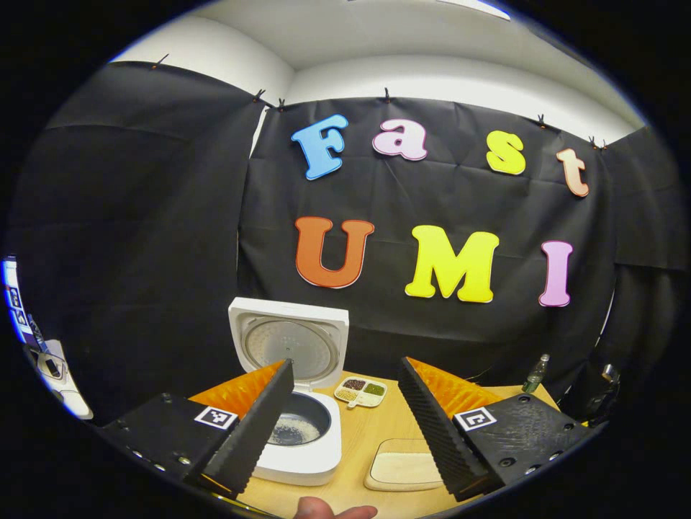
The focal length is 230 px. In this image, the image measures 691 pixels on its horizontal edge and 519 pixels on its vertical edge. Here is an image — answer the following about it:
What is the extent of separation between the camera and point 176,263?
2.176 feet

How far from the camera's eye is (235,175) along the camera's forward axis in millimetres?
832

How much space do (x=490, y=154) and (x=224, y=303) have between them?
1.254 meters

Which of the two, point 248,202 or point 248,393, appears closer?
point 248,393

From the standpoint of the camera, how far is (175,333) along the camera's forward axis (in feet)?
2.121

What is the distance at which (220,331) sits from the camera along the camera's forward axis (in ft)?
2.673

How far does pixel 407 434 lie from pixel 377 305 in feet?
1.719

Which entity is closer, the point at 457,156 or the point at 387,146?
the point at 457,156

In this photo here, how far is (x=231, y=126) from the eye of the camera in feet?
2.446

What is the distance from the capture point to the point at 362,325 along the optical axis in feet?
2.715

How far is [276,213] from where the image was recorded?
907 mm

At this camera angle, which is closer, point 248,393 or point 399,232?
point 248,393

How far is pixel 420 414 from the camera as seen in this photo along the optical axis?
9.1 centimetres

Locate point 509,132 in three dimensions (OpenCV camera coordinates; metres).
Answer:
(0.665, -0.602, 0.623)

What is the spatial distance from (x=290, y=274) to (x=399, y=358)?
569mm

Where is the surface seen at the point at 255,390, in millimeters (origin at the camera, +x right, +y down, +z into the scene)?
(-49, 78, 96)

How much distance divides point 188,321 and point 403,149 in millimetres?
1116

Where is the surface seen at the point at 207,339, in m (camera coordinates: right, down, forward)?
(-0.564, 0.362, 0.761)

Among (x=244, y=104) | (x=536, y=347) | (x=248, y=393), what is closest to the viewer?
(x=248, y=393)

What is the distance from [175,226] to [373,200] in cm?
74.4

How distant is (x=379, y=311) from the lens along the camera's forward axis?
0.821 metres

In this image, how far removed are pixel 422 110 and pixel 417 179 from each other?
0.381 meters

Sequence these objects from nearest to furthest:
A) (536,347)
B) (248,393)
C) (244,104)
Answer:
1. (248,393)
2. (536,347)
3. (244,104)
